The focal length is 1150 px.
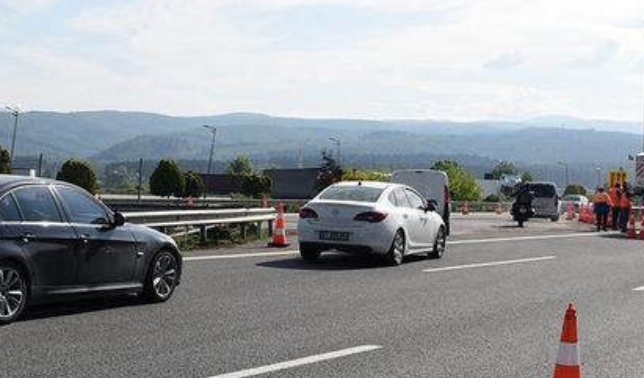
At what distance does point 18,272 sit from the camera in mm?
11270

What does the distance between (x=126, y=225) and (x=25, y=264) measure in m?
2.03

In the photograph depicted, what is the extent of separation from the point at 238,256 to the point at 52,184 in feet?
28.4

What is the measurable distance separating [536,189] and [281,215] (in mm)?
29848

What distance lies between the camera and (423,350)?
1013 cm

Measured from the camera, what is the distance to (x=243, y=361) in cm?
932

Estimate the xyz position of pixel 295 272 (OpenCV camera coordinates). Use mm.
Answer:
(-413, 1291, 17909)

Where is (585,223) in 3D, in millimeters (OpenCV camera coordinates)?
(11331, 1480, 49071)

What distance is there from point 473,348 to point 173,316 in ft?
11.4

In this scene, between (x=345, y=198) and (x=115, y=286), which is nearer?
(x=115, y=286)

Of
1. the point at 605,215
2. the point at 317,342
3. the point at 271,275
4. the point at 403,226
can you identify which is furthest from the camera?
the point at 605,215

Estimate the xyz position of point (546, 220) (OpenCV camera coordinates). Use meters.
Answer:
(10.87, 1.52, 55.41)

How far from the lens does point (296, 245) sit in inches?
968

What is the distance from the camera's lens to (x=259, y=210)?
1047 inches

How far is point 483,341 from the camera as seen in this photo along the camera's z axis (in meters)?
10.9

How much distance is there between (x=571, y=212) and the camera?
55.9 m

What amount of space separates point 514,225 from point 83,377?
36.6m

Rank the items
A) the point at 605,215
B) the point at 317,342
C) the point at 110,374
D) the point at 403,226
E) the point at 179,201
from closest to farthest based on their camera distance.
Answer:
the point at 110,374
the point at 317,342
the point at 403,226
the point at 605,215
the point at 179,201

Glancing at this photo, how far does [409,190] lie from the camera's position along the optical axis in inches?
844

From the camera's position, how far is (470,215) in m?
59.4

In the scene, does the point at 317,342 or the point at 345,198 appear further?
the point at 345,198

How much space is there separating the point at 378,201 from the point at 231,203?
34.1 m
